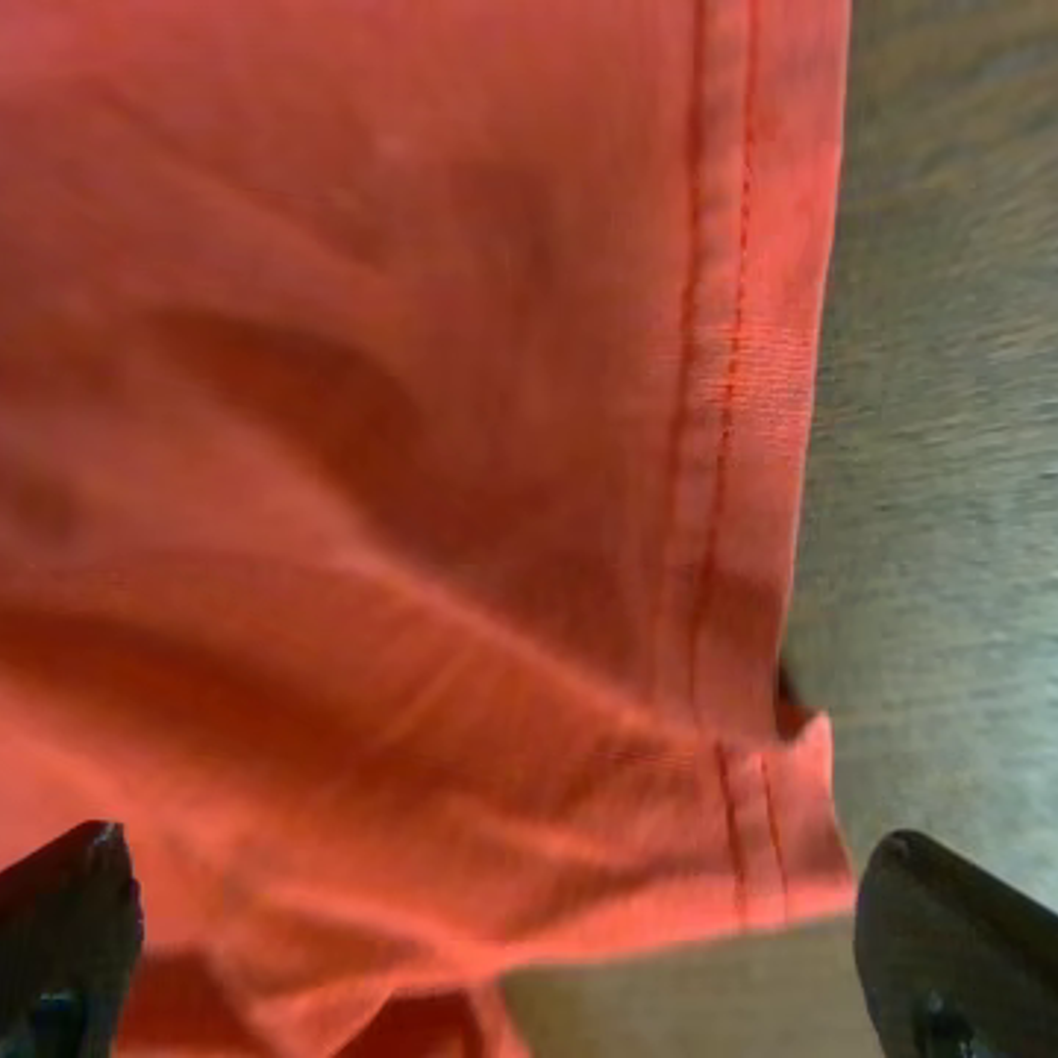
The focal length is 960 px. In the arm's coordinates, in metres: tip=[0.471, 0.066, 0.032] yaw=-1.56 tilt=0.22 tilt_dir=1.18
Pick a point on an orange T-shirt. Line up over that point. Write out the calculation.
Orange T-shirt: at (189, 354)
Where the gripper would land: (553, 694)
Gap right in the picture ≈ -0.048 m
Gap up in the picture ≈ 0.045 m
Picture right, in the arm's axes = (cos(yaw), sin(yaw)) = (cos(-1.56), sin(-1.56)) = (0.011, -1.000)
Picture up, in the arm's axes = (-sin(yaw), cos(yaw)) = (1.000, 0.011)
Move = gap right * picture right + gap up * picture up = -0.048 * (0.011, -1.000) + 0.045 * (1.000, 0.011) = (0.044, 0.048) m
New position = tip + move = (0.471, 0.066) + (0.044, 0.048) = (0.515, 0.114) m
Distance to move = sqrt(0.044^2 + 0.048^2) = 0.065 m
Lined up before moving (within 0.02 m)? 0.065 >= 0.02, so no
